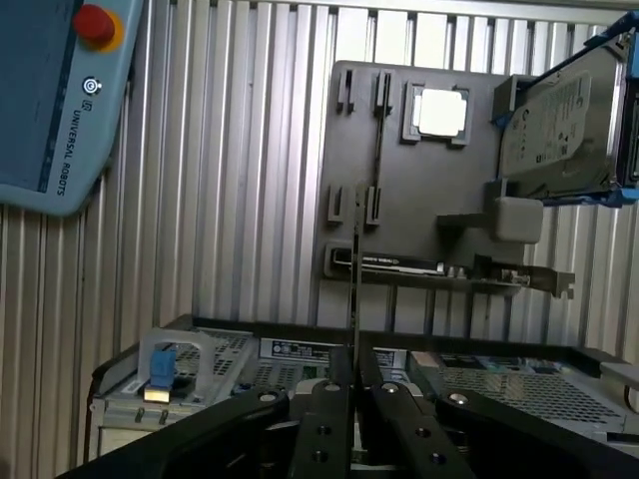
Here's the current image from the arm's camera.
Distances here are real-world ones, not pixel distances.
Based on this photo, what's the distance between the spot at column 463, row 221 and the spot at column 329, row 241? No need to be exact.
13 centimeters

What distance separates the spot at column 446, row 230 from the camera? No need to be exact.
39 centimeters

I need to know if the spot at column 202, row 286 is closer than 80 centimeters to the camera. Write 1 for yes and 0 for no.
1

